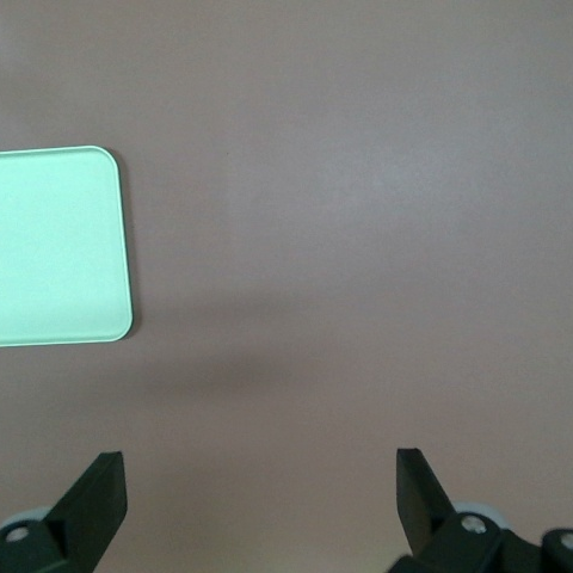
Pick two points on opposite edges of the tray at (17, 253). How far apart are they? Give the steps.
Real size ≈ 26.5 cm
Edges: (11, 152), (20, 344)
Apparent size = √((20 - 11)² + (344 - 152)²) = 192 px
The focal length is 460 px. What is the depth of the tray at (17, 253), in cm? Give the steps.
Depth = focal length × real size / apparent size = 460 × 26.5 / 192 = 63.5 cm
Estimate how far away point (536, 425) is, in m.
0.638
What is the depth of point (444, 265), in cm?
61.6
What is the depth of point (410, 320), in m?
0.627
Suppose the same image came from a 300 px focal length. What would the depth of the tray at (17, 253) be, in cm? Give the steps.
Depth = focal length × real size / apparent size = 300 × 26.5 / 192 = 41.4 cm
